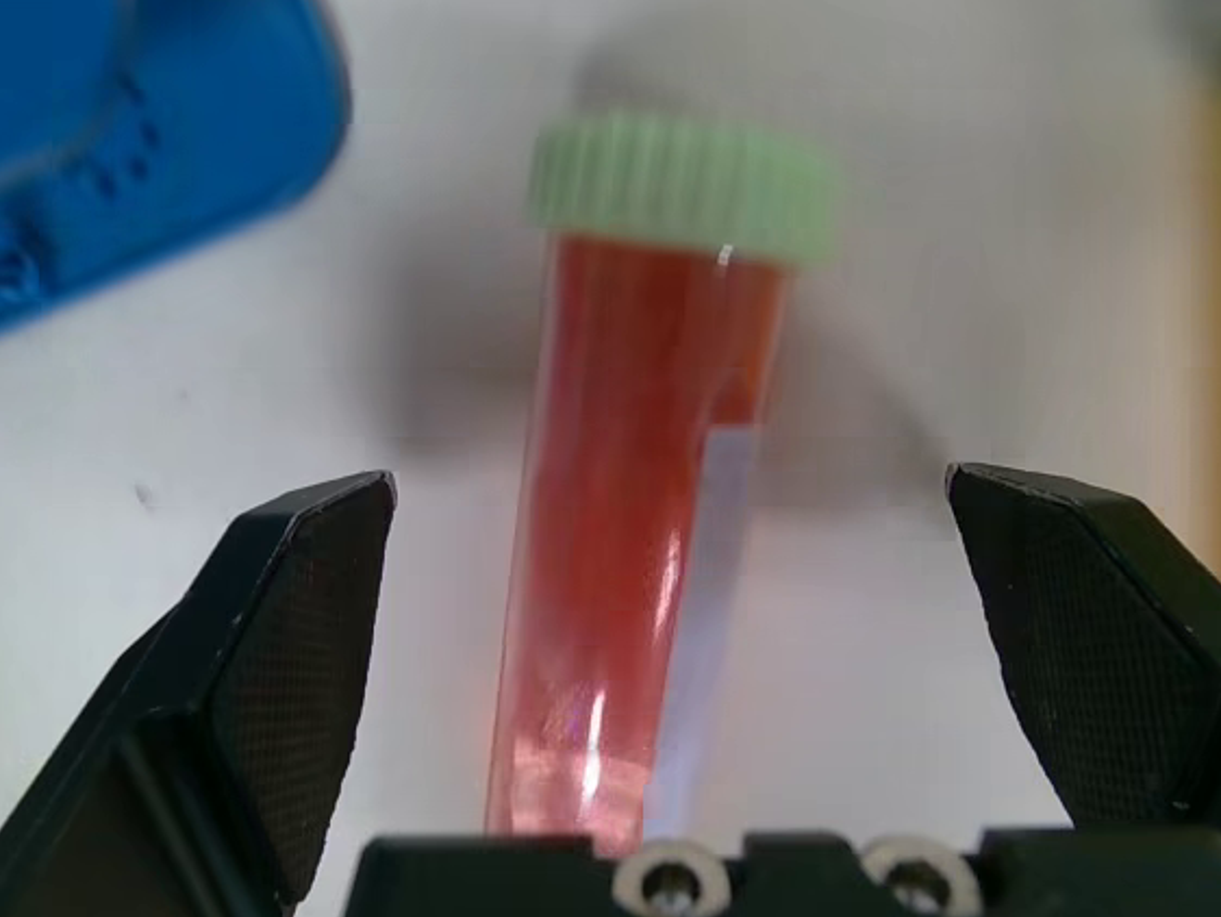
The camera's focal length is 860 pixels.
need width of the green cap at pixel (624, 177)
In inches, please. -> Somewhere near 0.5 in.
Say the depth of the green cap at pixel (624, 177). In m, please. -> 0.083 m from the camera.
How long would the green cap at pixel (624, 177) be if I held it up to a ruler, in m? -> 0.031 m, roughly.
